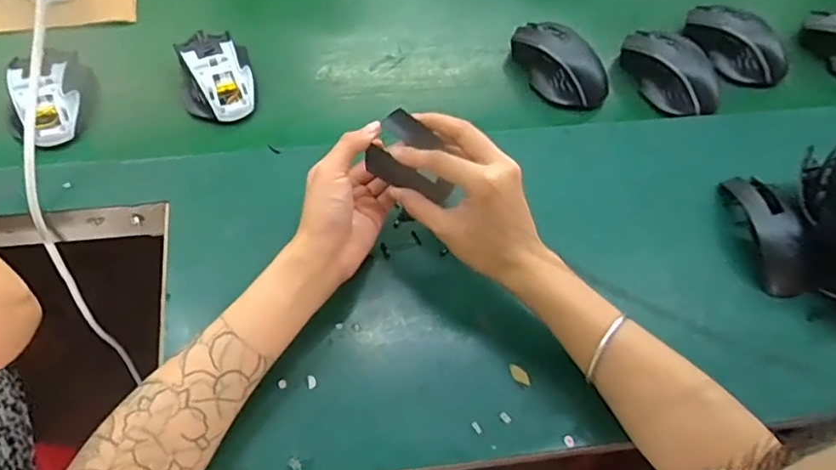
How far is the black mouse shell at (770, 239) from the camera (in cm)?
49.6
